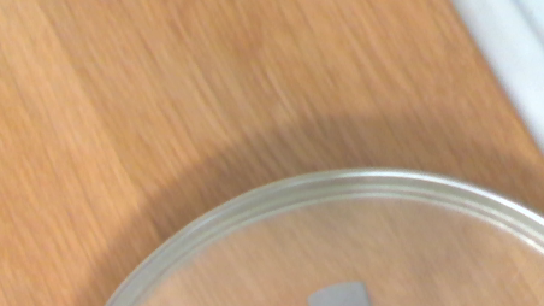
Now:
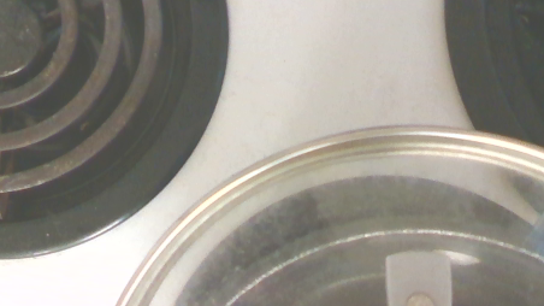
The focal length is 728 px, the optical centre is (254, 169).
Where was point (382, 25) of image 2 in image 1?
out of view
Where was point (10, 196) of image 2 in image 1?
out of view
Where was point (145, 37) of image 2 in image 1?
out of view
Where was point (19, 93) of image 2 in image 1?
out of view
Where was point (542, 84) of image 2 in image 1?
out of view
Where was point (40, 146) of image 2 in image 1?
out of view
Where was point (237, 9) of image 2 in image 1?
out of view
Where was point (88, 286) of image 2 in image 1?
out of view
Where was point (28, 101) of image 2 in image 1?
out of view
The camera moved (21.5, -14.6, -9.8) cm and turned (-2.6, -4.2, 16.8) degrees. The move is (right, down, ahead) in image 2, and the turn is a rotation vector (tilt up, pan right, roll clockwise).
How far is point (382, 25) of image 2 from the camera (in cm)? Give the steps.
Same point in image 1: out of view, so can't triangulate
Depth ≈ 30.7 cm
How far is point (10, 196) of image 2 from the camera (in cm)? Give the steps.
Same point in image 1: out of view, so can't triangulate
Depth ≈ 30.3 cm
